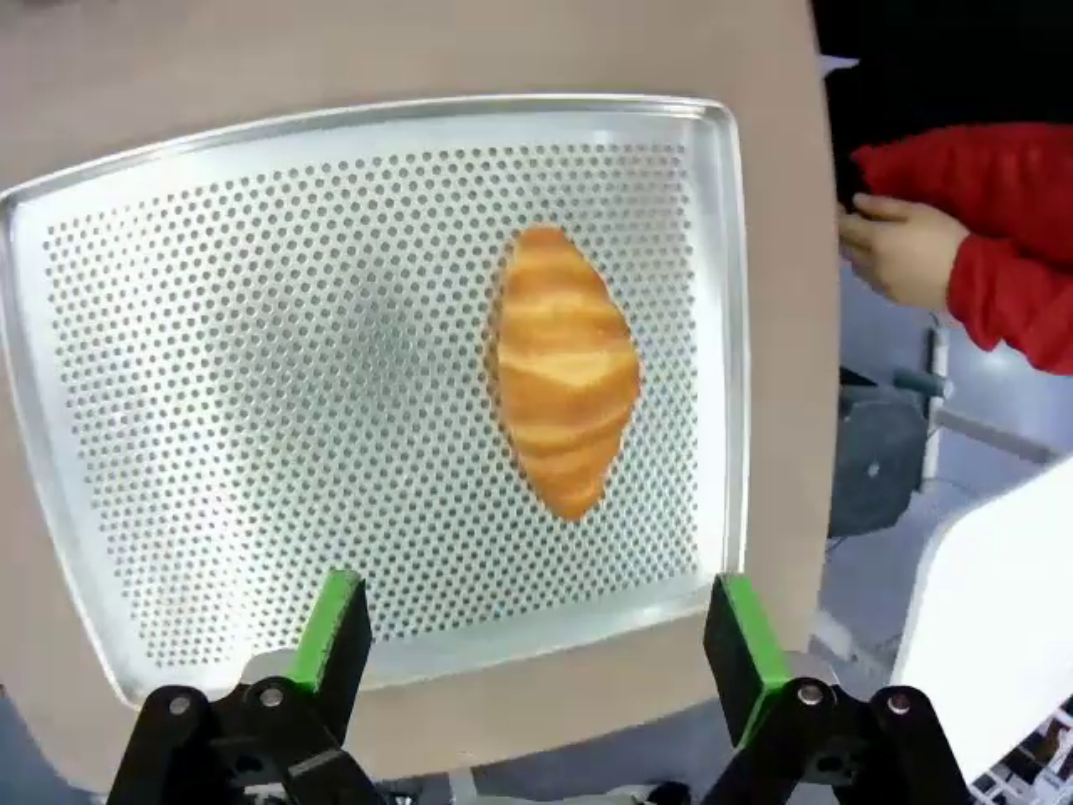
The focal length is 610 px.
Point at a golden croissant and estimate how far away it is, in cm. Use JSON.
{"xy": [565, 371], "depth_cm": 26.7}
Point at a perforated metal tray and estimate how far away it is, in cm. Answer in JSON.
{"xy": [253, 336], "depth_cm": 27.2}
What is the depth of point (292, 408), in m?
0.287
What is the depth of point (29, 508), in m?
0.254
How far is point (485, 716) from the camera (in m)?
0.361
